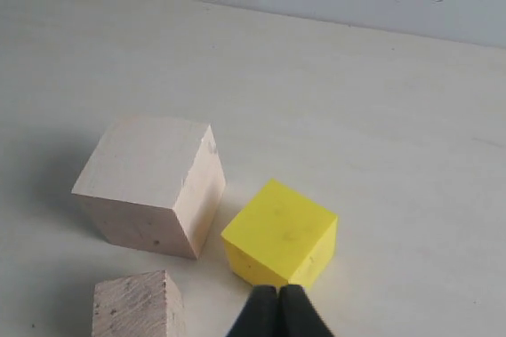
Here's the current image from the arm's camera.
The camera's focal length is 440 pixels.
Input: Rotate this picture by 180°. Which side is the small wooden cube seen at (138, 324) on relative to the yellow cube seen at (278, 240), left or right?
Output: right
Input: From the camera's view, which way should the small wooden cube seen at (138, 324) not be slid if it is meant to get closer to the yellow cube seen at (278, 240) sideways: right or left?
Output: left
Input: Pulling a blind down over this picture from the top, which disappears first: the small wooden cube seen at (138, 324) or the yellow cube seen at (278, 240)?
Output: the yellow cube
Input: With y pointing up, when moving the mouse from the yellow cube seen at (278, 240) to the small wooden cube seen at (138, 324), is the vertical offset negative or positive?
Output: negative
